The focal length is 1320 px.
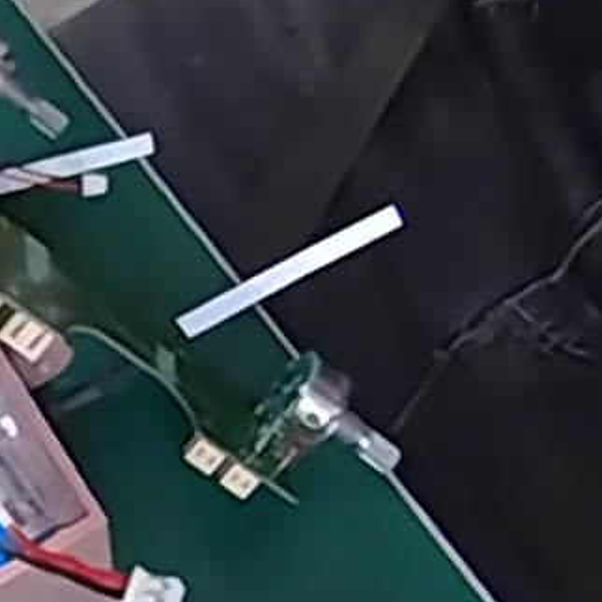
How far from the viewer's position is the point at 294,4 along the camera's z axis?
510 millimetres

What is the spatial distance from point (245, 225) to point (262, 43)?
0.083m

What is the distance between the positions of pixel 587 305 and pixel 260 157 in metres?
0.130

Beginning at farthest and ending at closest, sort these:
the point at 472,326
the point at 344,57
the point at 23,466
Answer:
the point at 344,57 → the point at 472,326 → the point at 23,466

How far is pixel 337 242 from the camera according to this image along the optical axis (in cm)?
30.7

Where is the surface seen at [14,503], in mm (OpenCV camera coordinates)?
(-52, 37, 241)

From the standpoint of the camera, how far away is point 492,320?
44.6 cm

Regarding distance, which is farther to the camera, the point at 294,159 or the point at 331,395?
the point at 294,159

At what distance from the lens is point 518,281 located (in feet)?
1.495

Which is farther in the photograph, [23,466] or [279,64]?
[279,64]

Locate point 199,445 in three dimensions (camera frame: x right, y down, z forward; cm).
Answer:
(-1.9, 2.7, 25.0)

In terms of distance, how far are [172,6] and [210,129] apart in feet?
0.192

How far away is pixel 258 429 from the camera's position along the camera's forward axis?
265mm

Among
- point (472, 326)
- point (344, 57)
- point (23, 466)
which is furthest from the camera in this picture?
point (344, 57)

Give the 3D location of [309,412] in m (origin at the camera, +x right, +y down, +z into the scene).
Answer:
(0.002, 0.021, 0.255)

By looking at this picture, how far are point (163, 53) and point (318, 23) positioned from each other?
6.1 cm

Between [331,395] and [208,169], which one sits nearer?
[331,395]

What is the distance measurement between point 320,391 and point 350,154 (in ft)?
0.758

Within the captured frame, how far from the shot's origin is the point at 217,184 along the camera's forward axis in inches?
18.50

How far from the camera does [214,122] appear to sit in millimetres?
487

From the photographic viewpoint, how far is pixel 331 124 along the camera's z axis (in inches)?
18.82

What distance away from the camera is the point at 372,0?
19.95 inches

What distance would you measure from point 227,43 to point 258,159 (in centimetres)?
5.7
